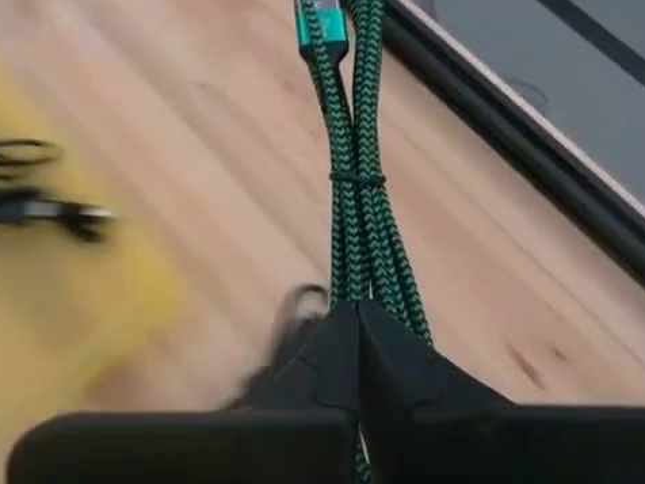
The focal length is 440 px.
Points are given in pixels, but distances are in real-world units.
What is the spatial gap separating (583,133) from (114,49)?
130.2 centimetres

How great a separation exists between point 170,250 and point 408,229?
5.49 inches

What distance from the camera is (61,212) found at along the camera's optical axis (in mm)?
237

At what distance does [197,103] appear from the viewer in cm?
27.8

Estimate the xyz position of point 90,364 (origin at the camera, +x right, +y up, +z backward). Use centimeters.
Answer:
(-12.6, -6.6, -23.4)

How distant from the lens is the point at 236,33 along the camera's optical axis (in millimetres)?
292

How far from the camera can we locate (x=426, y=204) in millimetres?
263

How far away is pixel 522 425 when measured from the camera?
0.036 m

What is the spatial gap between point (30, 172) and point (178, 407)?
6.57 inches

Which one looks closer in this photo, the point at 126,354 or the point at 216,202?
the point at 126,354

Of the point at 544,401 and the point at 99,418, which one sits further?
the point at 544,401

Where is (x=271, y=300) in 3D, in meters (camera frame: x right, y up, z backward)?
(-0.029, -0.033, -0.246)

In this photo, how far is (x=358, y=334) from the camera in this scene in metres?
0.086

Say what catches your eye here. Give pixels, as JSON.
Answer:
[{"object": "green braided cable", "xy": [350, 201]}]

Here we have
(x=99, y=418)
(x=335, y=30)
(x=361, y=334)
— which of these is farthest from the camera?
(x=335, y=30)

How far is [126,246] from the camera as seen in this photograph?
0.251 metres

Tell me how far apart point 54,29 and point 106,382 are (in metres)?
0.237

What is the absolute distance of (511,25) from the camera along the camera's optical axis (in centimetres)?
128.3
